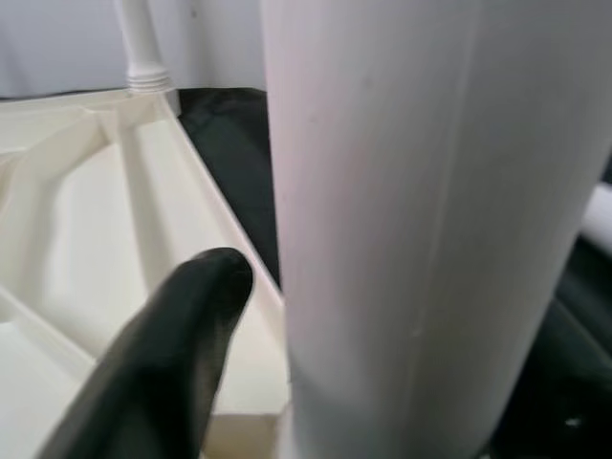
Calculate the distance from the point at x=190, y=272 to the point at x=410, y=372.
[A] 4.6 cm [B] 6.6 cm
[A]
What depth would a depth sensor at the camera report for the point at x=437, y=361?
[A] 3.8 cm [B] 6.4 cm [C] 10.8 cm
[B]
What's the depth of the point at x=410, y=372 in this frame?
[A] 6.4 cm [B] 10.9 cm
[A]
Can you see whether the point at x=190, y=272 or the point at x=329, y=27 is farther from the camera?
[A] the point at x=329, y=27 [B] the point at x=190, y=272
[B]
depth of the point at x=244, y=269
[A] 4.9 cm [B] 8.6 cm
[B]
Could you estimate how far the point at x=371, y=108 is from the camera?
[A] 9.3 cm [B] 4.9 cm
[B]
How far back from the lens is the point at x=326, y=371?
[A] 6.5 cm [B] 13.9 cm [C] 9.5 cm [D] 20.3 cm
[A]
